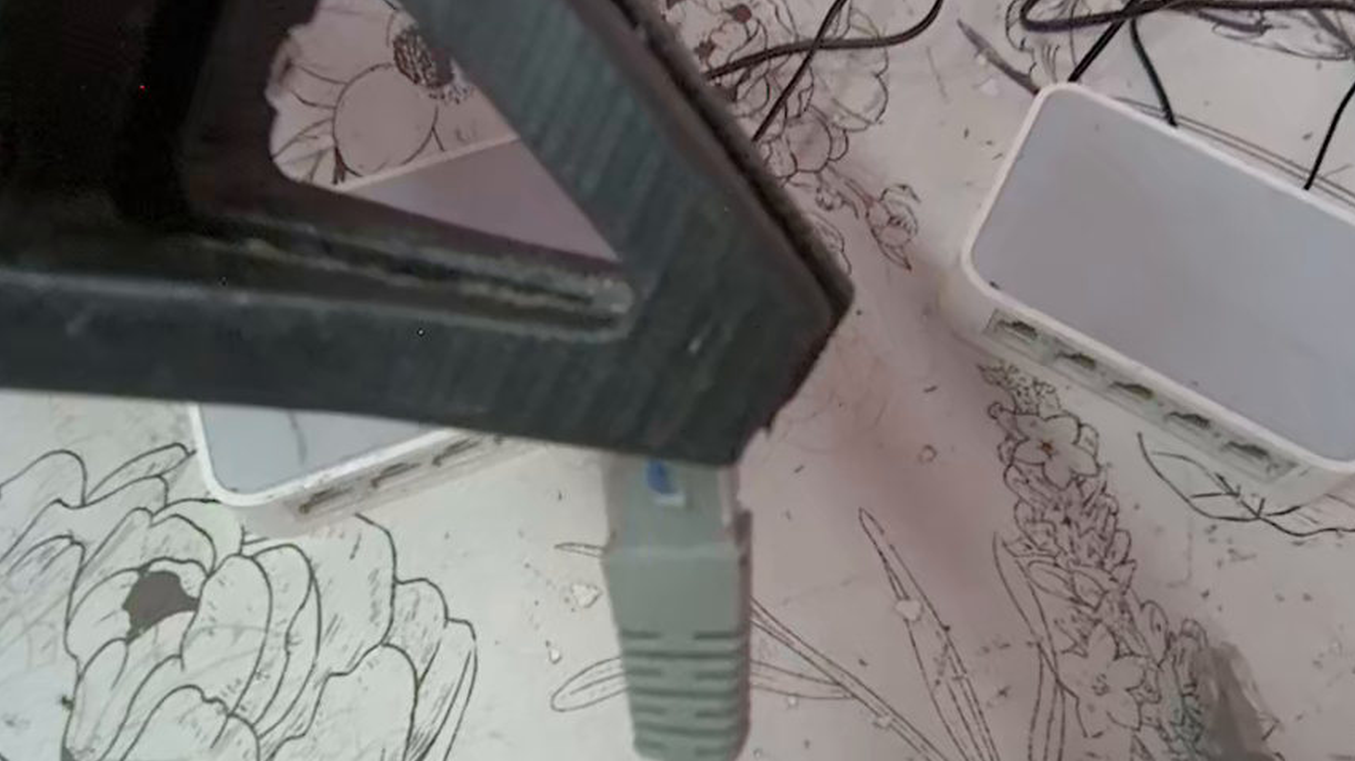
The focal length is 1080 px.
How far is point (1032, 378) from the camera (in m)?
0.27
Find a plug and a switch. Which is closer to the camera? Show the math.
Plug: at (672, 588), depth ≈ 9.8 cm
Switch: at (1190, 293), depth ≈ 26.1 cm
Compare the depths: 9.8 < 26.1
Closer to the camera: plug
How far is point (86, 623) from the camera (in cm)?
23.8
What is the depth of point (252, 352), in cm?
8.2
